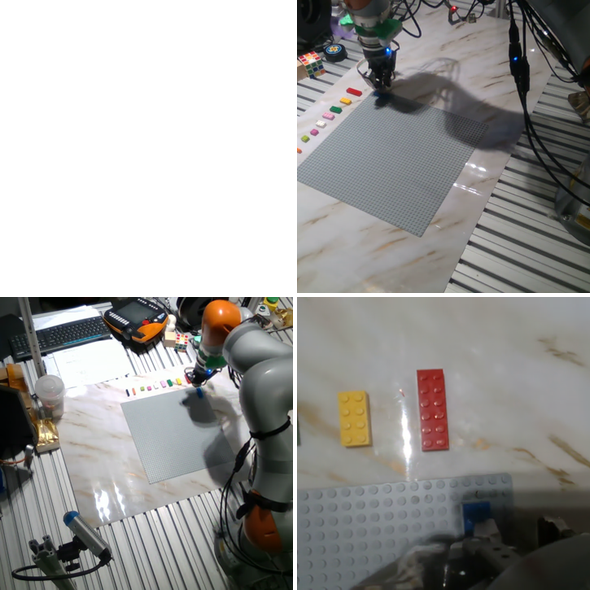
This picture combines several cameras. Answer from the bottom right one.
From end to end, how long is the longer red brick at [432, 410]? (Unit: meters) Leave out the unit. 0.049
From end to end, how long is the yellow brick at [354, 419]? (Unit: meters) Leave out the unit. 0.032
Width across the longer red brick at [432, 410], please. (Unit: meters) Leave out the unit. 0.016
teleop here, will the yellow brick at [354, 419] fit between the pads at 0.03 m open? Yes
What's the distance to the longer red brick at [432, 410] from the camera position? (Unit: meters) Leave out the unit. 0.222
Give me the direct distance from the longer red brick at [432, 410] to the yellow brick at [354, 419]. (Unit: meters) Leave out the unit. 0.046
